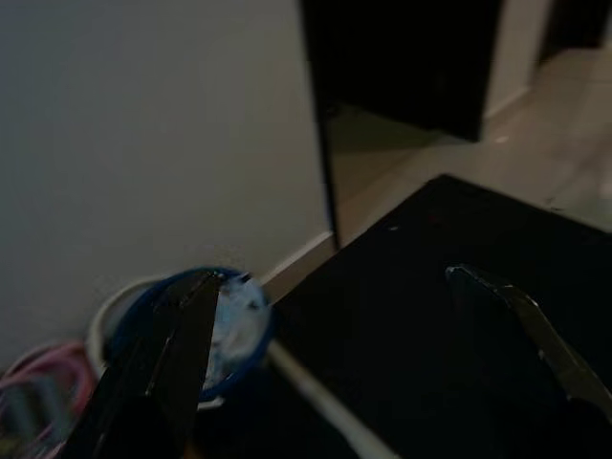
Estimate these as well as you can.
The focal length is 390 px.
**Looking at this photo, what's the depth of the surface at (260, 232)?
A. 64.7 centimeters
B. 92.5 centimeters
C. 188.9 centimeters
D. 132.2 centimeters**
B

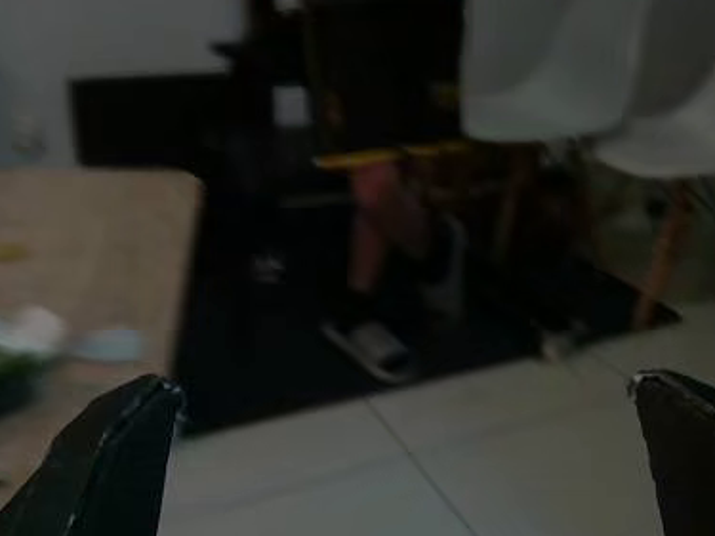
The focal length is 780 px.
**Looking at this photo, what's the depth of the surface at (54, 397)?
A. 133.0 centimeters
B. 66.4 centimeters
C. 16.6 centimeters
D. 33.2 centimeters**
D

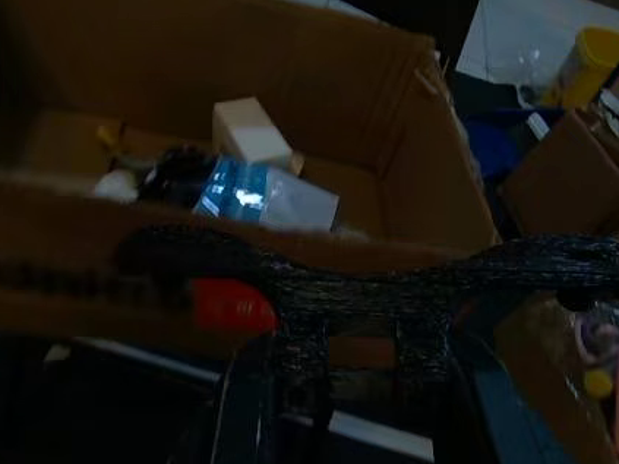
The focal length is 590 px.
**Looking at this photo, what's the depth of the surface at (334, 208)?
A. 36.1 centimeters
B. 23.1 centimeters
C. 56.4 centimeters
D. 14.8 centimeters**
C

